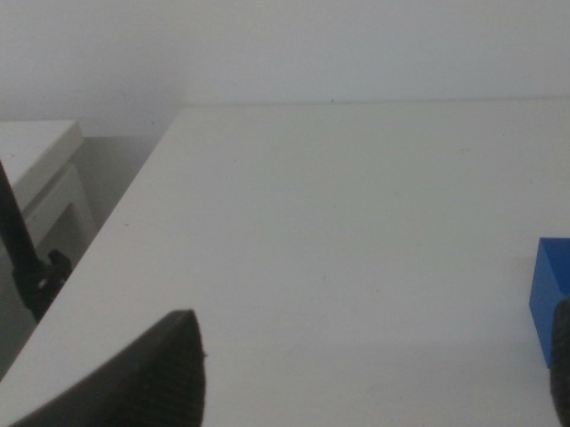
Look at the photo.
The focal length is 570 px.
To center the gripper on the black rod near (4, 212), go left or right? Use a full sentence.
The black rod near (4, 212) is positioned to the gripper's left.
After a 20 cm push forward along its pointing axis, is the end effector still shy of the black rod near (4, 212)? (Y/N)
Y
